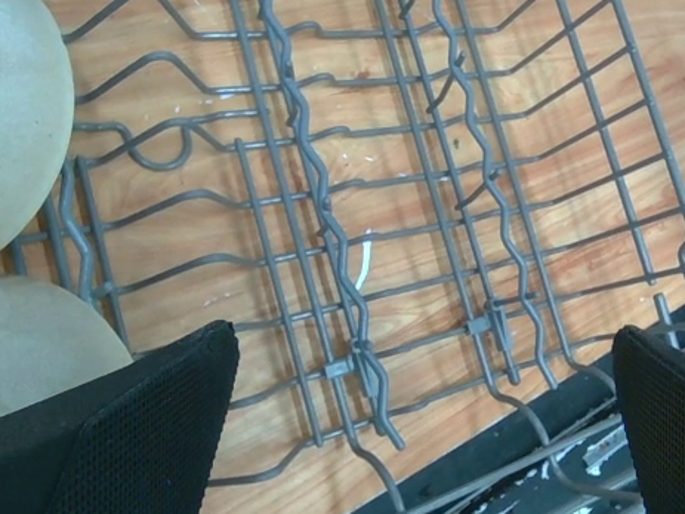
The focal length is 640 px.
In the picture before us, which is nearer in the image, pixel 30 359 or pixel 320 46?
pixel 30 359

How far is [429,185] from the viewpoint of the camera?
0.352m

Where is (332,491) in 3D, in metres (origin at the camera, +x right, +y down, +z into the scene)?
(-0.004, 0.111, 0.304)

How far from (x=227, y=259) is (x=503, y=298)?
14.1 centimetres

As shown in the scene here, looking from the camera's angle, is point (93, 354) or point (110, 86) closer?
point (93, 354)

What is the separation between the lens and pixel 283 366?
309 mm

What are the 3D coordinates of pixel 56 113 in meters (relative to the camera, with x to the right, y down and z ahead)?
(-0.090, -0.046, 0.217)

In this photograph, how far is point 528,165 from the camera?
39.0cm

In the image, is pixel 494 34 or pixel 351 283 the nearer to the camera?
pixel 351 283

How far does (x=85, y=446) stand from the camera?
89mm

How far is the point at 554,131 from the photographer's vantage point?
0.405m

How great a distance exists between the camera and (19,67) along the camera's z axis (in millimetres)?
208

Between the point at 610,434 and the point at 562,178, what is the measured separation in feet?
0.537

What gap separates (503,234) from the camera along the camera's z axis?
14.36 inches

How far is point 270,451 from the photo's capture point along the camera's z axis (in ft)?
0.979

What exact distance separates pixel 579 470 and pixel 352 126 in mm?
237

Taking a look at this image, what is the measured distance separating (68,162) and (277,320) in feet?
0.372

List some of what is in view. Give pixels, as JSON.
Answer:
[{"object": "rack wires", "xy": [378, 193]}]
